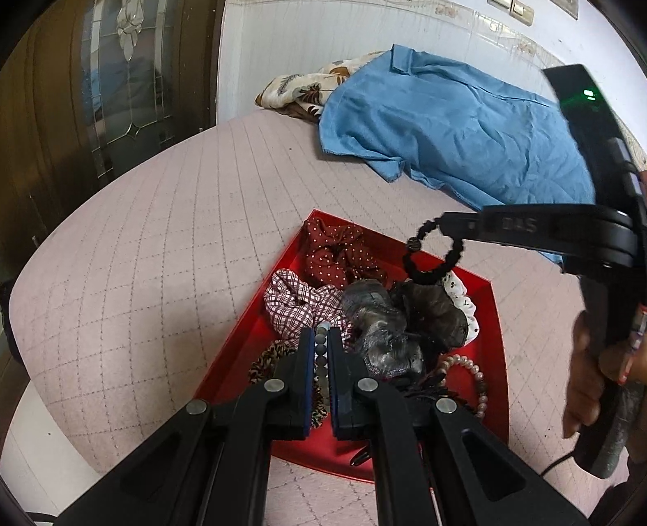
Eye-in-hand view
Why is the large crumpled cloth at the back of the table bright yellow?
The large crumpled cloth at the back of the table is blue, not bright yellow.

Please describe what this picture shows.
A black gripper is positioned over a red tray of hair accessories on a round table, with crumpled cloth behind the tray and a hand holding another black device at the right.

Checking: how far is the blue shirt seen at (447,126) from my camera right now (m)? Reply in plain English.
Roughly 0.457 metres from the viewpoint.

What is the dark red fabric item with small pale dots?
A hair scrunchie

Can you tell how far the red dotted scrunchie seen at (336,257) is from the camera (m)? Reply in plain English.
Maybe 0.255 metres.

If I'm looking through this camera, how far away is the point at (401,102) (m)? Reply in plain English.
Approximately 0.505 metres.

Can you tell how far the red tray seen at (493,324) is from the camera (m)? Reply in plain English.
Its depth is about 0.223 metres.

